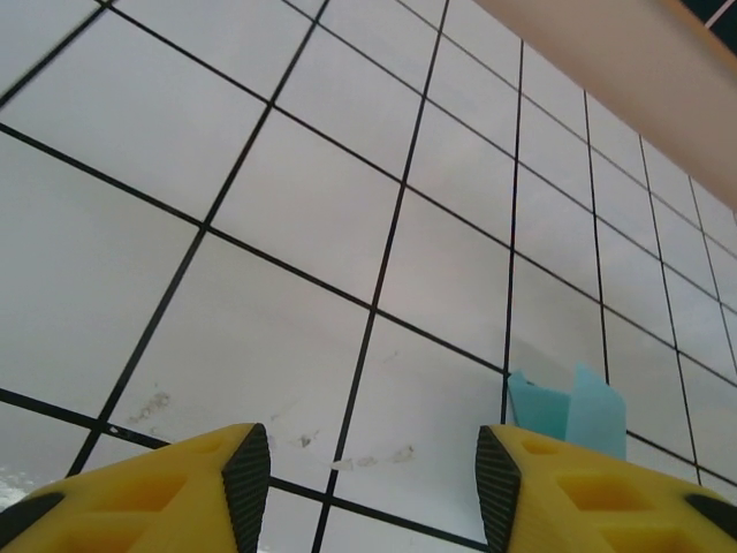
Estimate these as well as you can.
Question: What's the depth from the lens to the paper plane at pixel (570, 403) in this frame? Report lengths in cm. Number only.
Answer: 30.5

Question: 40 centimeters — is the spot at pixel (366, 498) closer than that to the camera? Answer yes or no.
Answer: yes

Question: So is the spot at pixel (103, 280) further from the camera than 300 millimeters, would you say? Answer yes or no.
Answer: no

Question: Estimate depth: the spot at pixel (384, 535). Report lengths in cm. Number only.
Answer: 20.9

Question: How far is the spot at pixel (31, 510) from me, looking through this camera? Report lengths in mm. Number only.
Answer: 61

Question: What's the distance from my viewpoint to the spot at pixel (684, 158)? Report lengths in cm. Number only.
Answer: 59.4

